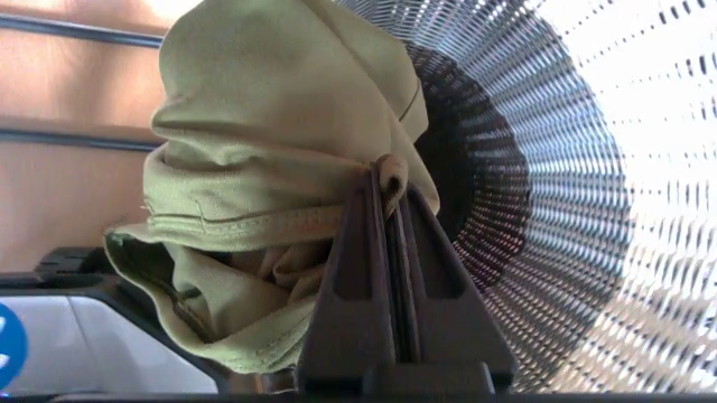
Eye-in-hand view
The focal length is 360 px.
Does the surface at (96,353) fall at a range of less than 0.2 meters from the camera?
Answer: No.
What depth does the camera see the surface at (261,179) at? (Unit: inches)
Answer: 5.4 inches.
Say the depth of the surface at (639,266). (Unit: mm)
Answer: 358 millimeters.
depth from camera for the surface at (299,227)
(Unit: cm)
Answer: 14.0 centimeters.
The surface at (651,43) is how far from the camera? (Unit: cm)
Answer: 26.2 centimeters.
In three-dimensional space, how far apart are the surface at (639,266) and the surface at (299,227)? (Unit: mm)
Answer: 376 millimeters.
